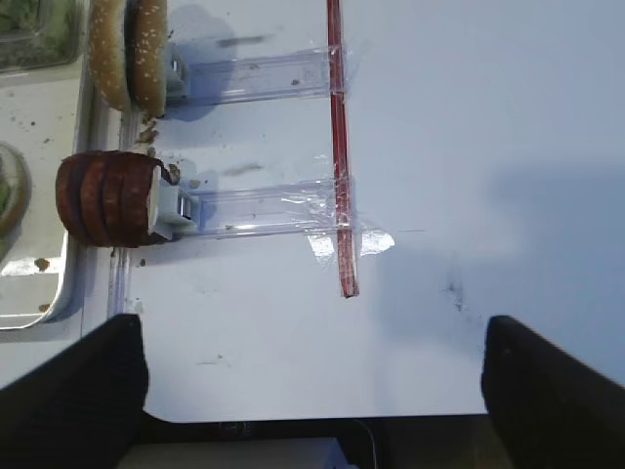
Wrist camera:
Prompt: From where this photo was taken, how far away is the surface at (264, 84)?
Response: 37.5 centimeters

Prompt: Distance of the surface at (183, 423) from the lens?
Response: 32.1 centimeters

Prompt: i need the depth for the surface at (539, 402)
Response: 9.4 centimeters

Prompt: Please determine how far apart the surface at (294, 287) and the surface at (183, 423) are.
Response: 11.6 centimeters

